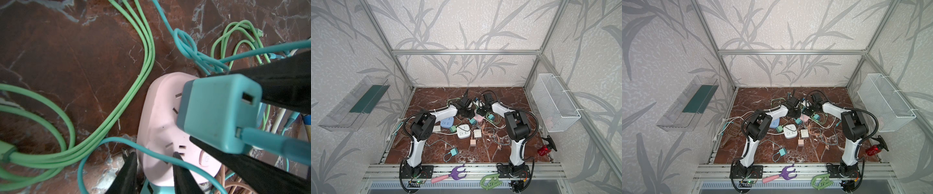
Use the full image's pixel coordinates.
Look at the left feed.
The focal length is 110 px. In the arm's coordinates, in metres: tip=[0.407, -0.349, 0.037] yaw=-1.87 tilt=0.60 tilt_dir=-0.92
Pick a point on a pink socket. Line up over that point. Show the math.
Pink socket: at (157, 121)
Where the gripper would land: (154, 159)
Gap right in the image ≈ 0.003 m
Gap up in the image ≈ 0.031 m
Image right, in the arm's axes = (cos(yaw), sin(yaw)) = (cos(-1.87), sin(-1.87)) = (-0.295, -0.956)
Image up, in the arm's axes = (-sin(yaw), cos(yaw)) = (0.956, -0.295)
Move = gap right * image right + gap up * image up = 0.003 * (-0.295, -0.956) + 0.031 * (0.956, -0.295) = (0.029, -0.012) m
New position = tip + move = (0.407, -0.349) + (0.029, -0.012) = (0.436, -0.361) m
Length of the move = sqrt(0.029^2 + (-0.012)^2) = 0.031 m
Already lined up (within 0.02 m)? 0.031 >= 0.02, so no
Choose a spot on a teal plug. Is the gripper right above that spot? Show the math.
Teal plug: at (215, 114)
Where the gripper would land: (154, 159)
Gap right in the image ≈ 0.022 m
Gap up in the image ≈ 0.041 m
Image right, in the arm's axes = (cos(yaw), sin(yaw)) = (cos(-1.87), sin(-1.87)) = (-0.295, -0.956)
Image up, in the arm's axes = (-sin(yaw), cos(yaw)) = (0.956, -0.295)
Move = gap right * image right + gap up * image up = 0.022 * (-0.295, -0.956) + 0.041 * (0.956, -0.295) = (0.033, -0.033) m
New position = tip + move = (0.407, -0.349) + (0.033, -0.033) = (0.440, -0.382) m
Length of the move = sqrt(0.033^2 + (-0.033)^2) = 0.047 m
Lined up (within 0.02 m)? 0.047 >= 0.02, so no
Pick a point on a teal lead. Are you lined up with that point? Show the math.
Teal lead: at (277, 145)
Where the gripper would land: (154, 159)
Gap right in the image ≈ 0.028 m
Gap up in the image ≈ 0.032 m
Image right, in the arm's axes = (cos(yaw), sin(yaw)) = (cos(-1.87), sin(-1.87)) = (-0.295, -0.956)
Image up, in the arm's axes = (-sin(yaw), cos(yaw)) = (0.956, -0.295)
Move = gap right * image right + gap up * image up = 0.028 * (-0.295, -0.956) + 0.032 * (0.956, -0.295) = (0.022, -0.036) m
New position = tip + move = (0.407, -0.349) + (0.022, -0.036) = (0.429, -0.385) m
Length of the move = sqrt(0.022^2 + (-0.036)^2) = 0.042 m
Lined up (within 0.02 m)? 0.042 >= 0.02, so no
